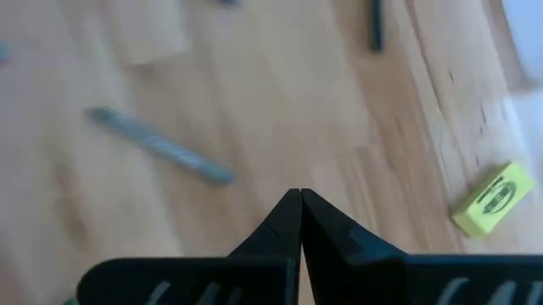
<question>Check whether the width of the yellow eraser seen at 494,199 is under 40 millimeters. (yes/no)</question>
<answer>Yes.</answer>
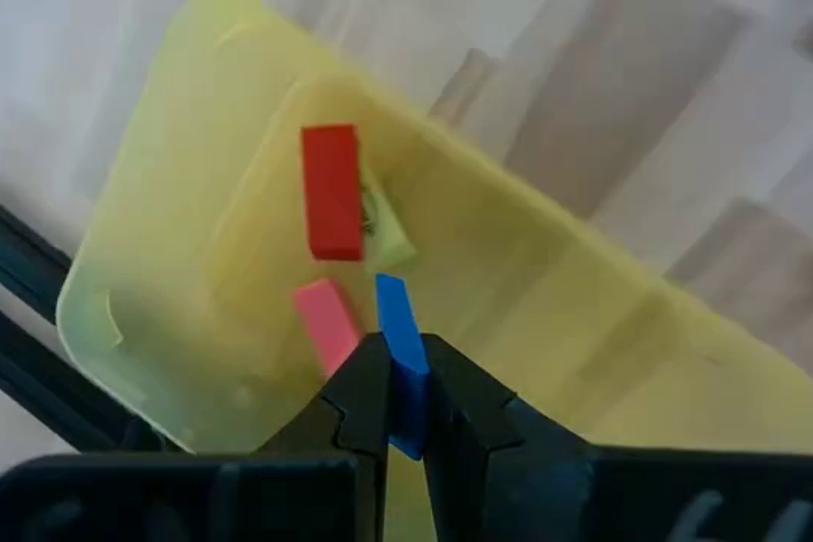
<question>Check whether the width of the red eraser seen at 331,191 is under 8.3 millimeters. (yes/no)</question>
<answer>No.</answer>
